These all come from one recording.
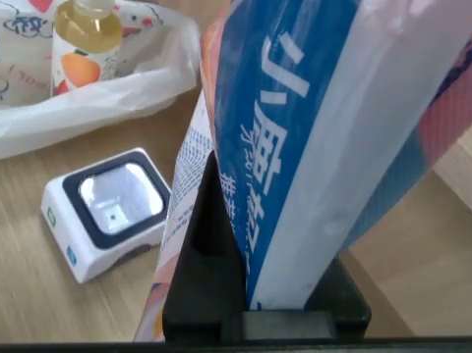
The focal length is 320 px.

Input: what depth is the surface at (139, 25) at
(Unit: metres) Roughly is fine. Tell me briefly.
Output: Maybe 0.35 meters.
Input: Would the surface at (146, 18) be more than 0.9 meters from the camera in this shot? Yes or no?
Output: no
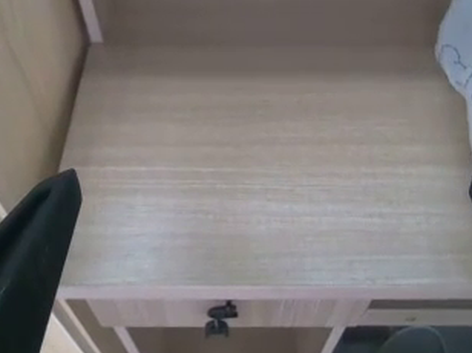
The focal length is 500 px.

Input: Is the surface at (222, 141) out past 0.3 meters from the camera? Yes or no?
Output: yes
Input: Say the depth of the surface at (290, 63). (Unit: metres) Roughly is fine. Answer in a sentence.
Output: The surface at (290, 63) sits about 0.54 meters away.
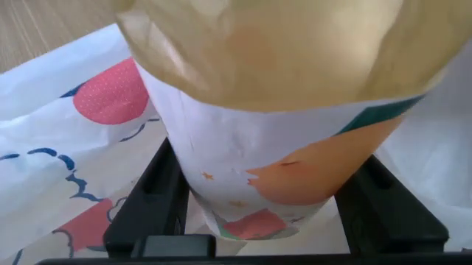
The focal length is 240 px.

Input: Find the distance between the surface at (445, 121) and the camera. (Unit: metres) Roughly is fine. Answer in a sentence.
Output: The depth is 0.15 meters.
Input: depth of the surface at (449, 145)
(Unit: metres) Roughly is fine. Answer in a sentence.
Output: The depth is 0.14 meters.
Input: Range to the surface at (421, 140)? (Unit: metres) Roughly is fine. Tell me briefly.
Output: Somewhere near 0.14 meters.
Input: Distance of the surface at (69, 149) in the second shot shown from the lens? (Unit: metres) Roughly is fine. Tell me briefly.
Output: Looks like 0.46 meters.
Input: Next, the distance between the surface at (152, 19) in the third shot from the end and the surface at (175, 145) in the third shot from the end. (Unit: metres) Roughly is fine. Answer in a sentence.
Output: The distance is about 0.15 meters.
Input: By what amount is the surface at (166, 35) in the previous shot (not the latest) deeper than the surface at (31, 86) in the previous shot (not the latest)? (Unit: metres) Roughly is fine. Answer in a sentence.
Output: The gap is 0.13 meters.
